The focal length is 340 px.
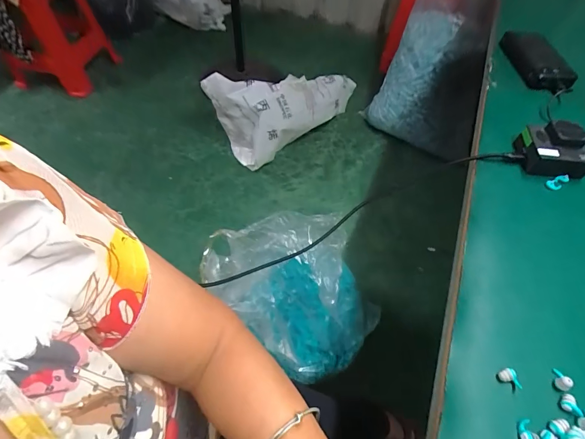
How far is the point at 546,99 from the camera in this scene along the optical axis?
1.895 ft

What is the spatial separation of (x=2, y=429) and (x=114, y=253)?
99 millimetres

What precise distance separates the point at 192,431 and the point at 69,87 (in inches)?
70.46

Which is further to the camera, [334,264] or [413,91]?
[413,91]

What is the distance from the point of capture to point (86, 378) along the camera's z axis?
0.20 metres

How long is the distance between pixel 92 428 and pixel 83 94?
1.82 m

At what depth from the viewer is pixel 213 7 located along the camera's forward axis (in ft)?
6.45

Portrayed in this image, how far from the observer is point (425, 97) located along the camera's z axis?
127.7 centimetres

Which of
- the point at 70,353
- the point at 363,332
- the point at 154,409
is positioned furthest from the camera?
the point at 363,332

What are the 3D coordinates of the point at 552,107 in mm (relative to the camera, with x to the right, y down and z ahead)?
(438, -189, 573)

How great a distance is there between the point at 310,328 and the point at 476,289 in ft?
1.98

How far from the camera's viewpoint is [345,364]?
0.82 m

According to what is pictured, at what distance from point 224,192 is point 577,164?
3.882 ft

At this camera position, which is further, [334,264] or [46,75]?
[46,75]

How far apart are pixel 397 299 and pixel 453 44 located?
36.11 inches

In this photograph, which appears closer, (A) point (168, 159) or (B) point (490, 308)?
(B) point (490, 308)

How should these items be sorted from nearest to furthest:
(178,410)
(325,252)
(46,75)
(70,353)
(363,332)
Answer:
1. (70,353)
2. (178,410)
3. (325,252)
4. (363,332)
5. (46,75)

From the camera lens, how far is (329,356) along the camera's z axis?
2.725 feet

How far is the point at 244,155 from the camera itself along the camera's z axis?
1.47m

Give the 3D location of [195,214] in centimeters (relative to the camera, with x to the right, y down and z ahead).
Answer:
(-38.9, -2.2, 136.7)

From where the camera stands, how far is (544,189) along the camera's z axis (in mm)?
462

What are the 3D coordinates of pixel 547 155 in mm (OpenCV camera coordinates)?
(344, -86, 458)

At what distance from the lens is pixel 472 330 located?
347 millimetres
